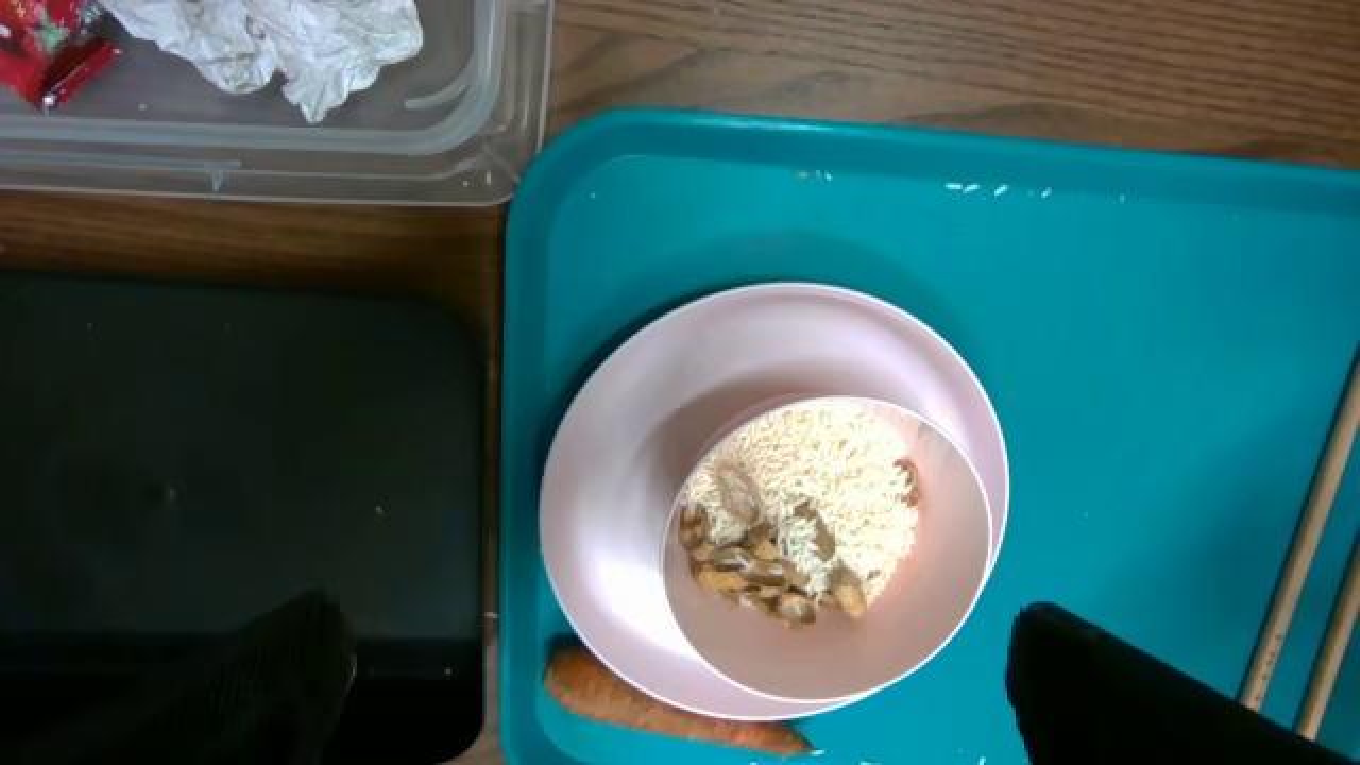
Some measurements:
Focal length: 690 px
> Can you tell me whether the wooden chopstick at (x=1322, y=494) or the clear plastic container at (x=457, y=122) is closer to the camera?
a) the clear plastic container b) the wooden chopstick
a
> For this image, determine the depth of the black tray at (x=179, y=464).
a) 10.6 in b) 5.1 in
a
